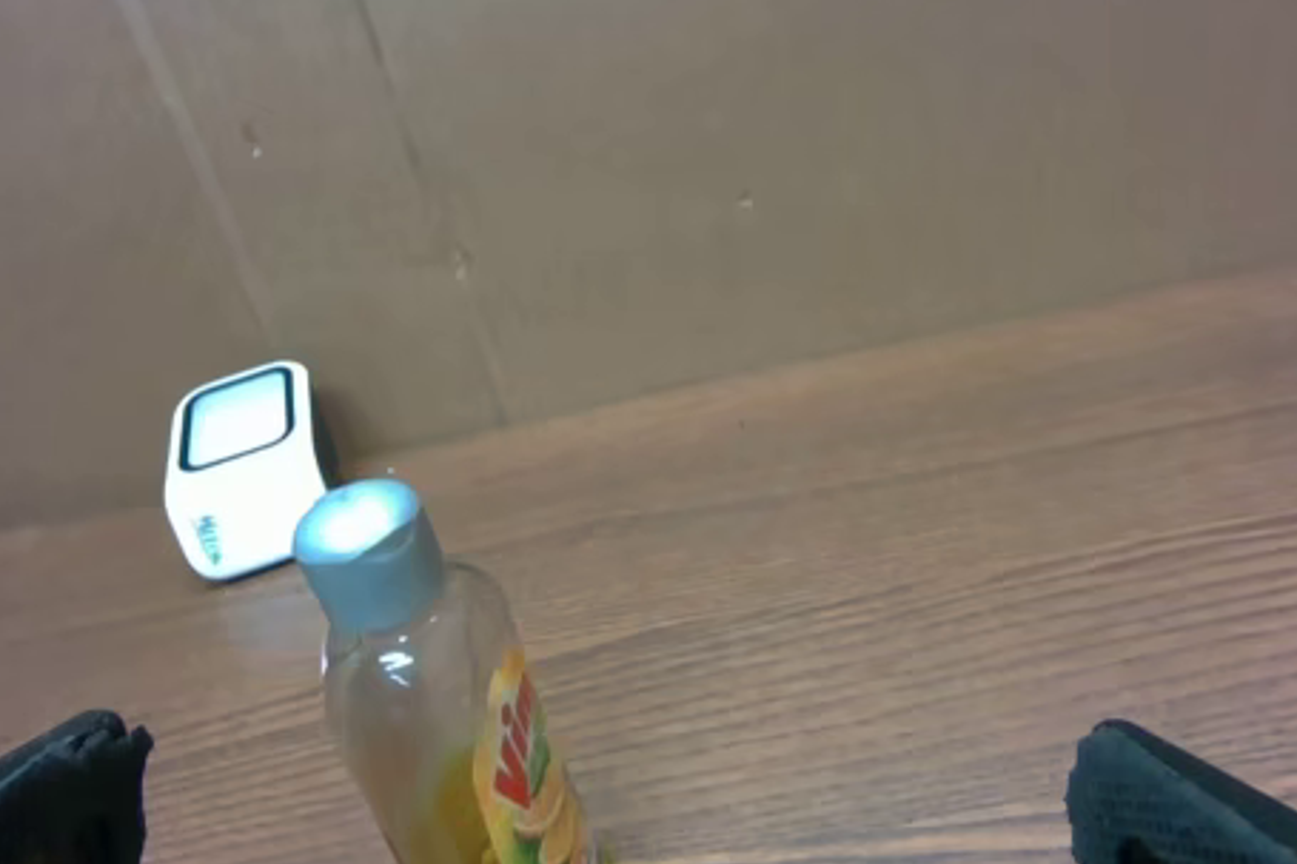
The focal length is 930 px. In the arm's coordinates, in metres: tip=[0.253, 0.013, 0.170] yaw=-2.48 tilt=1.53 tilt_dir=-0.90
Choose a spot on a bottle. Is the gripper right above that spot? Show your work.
Bottle: pixel (431, 708)
Where the gripper would land: below the picture
Offset right in the picture ≈ -0.066 m
Offset up in the picture ≈ 0.096 m
Picture right, in the arm's axes = (cos(yaw), sin(yaw)) = (cos(-2.48), sin(-2.48)) = (-0.789, -0.614)
Picture up, in the arm's axes = (-sin(yaw), cos(yaw)) = (0.614, -0.789)
Move = offset right · picture right + offset up · picture up = -0.066 · (-0.789, -0.614) + 0.096 · (0.614, -0.789) = (0.111, -0.035) m
Target = tip + move = (0.253, 0.013) + (0.111, -0.035) = (0.364, -0.022) m
Distance to move = √(0.111² + (-0.035)²) = 0.116 m
Lined up (within 0.02 m)? 0.116 ≥ 0.02, so no
